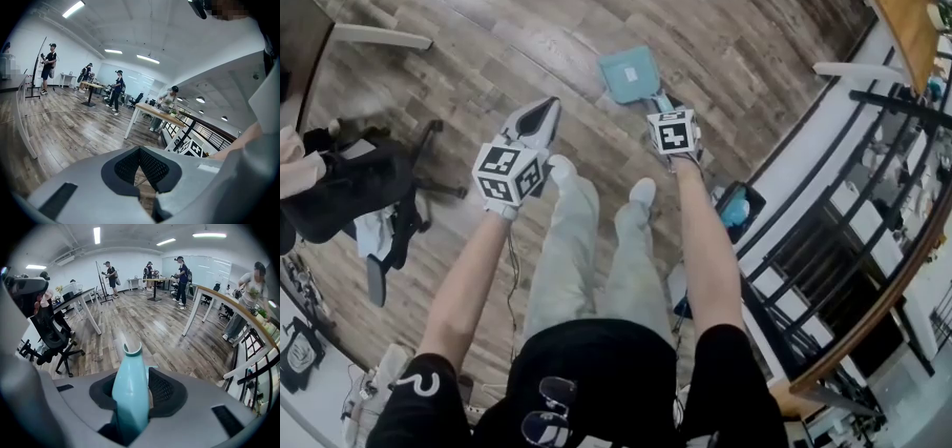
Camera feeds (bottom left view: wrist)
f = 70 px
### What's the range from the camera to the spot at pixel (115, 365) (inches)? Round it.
29 inches.

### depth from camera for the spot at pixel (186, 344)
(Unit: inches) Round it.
Its depth is about 34 inches.

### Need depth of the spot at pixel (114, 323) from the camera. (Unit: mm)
Close to 1376 millimeters.

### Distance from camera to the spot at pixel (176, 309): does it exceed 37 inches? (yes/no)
Yes.

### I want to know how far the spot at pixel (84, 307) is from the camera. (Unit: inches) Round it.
About 30 inches.

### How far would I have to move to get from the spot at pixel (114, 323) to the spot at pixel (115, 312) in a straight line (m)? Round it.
Approximately 0.56 meters.

